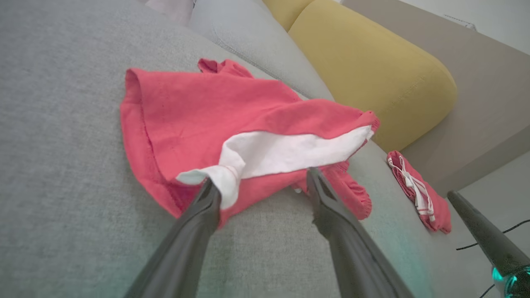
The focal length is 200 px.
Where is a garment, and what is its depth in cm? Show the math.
Location: (199, 108)
Edge pixels: (122, 134), (352, 155)
Span in pixels = √((352 - 122)² + (155 - 134)²) = 231 px
True span ≈ 19.2 cm
Distance from the camera = focal length × true span / span in pixels = 200 × 19.2 / 231 = 16.6 cm
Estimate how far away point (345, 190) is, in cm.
18.8
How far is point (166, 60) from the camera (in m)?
0.199
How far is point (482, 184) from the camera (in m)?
0.817
